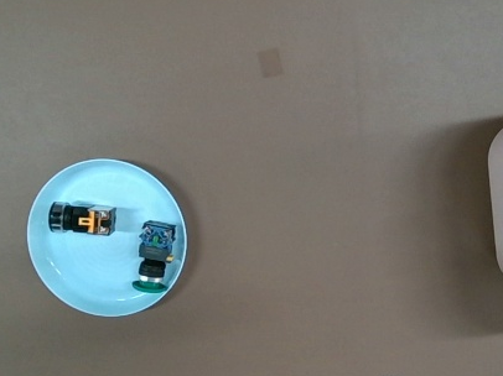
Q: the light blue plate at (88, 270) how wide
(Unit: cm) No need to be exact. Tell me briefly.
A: The true width of the light blue plate at (88, 270) is 18 cm.
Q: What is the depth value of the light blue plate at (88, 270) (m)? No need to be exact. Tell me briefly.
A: In this image, the depth of the light blue plate at (88, 270) is roughly 0.57 m.
